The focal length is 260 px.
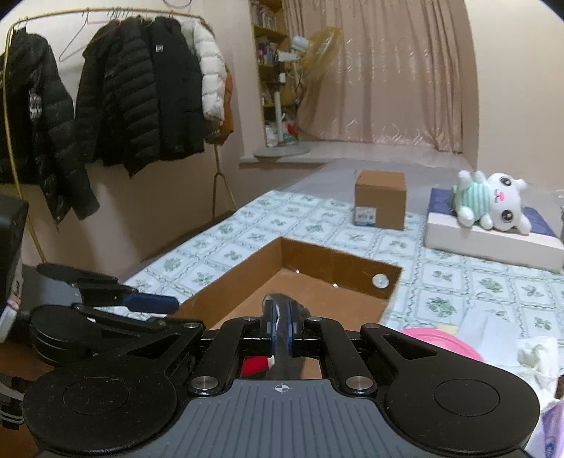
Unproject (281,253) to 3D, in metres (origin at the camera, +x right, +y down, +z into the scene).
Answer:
(0.000, 0.017, 0.466)

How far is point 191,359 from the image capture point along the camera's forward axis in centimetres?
7.1

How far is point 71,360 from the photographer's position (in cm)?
10.1

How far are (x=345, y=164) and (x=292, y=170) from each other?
1.590 ft

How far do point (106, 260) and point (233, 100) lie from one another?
1.25 meters

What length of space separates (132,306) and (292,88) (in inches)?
85.70

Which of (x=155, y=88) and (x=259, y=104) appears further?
(x=259, y=104)

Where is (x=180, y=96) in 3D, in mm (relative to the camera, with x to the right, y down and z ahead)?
(-383, -565, 841)

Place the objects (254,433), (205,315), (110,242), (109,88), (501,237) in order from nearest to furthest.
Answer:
(254,433) → (205,315) → (501,237) → (109,88) → (110,242)

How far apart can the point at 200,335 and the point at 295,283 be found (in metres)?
0.36

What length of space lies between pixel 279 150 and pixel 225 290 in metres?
1.53

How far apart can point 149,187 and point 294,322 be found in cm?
149.6

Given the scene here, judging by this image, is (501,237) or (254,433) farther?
(501,237)

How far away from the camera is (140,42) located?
671 millimetres

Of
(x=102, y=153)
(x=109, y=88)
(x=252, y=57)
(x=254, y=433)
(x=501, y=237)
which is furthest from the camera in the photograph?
(x=252, y=57)

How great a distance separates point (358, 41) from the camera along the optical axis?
5.184 ft

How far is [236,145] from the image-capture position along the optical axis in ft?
5.62

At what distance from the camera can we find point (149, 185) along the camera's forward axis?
1.34 meters

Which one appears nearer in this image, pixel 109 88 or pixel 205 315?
pixel 205 315

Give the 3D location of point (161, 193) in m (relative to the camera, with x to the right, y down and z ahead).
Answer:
(-0.704, -0.297, 1.420)

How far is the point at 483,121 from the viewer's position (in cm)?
90.4

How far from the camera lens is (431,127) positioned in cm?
163.5

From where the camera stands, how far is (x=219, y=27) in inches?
48.06
